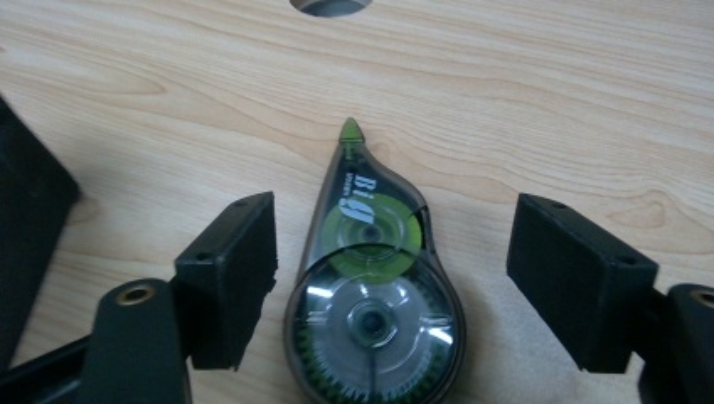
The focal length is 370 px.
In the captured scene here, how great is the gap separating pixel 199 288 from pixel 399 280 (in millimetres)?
55

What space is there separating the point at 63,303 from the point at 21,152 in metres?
0.048

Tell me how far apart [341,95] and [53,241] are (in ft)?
0.401

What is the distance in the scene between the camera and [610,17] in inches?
7.62

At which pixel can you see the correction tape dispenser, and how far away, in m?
[371,295], 0.101 m

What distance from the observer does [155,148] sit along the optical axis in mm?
150

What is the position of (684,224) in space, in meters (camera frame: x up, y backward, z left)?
(-0.008, -0.128, -0.116)

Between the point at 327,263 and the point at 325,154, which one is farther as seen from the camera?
the point at 325,154

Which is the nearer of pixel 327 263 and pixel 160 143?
pixel 327 263

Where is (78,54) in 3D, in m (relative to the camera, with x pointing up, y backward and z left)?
(0.075, -0.185, 0.142)

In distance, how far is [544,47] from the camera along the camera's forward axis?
0.181m

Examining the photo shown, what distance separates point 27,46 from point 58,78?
0.036 m

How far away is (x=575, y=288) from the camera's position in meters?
0.073

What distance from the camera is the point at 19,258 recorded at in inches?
4.27

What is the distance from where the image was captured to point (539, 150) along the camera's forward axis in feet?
0.481

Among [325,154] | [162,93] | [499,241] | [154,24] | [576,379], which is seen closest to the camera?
[576,379]

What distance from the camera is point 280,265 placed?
0.123m

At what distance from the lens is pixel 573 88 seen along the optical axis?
166mm
